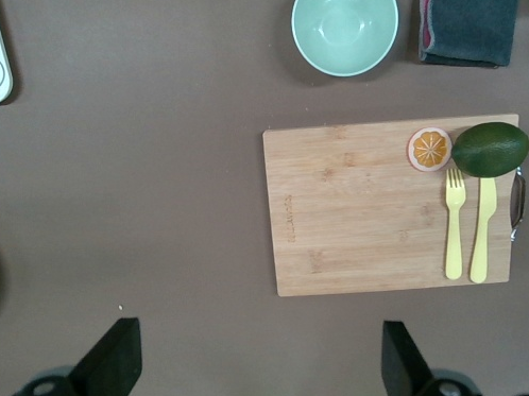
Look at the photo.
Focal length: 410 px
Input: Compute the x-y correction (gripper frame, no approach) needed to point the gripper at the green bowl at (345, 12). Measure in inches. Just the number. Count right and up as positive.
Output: (3.1, 8.8)
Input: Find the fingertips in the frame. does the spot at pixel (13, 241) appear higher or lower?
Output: higher
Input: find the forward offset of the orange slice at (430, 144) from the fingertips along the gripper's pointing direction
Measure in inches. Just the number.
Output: 14.7
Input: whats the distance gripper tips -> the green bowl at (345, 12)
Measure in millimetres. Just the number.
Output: 428
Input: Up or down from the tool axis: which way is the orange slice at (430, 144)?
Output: up
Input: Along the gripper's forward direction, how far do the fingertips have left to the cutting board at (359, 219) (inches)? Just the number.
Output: 15.5
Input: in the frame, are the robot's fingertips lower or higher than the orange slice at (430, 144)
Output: lower
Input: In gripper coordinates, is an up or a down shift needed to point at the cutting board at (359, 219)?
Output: down
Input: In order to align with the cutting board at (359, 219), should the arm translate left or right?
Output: right
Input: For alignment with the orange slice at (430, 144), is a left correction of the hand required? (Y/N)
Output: N
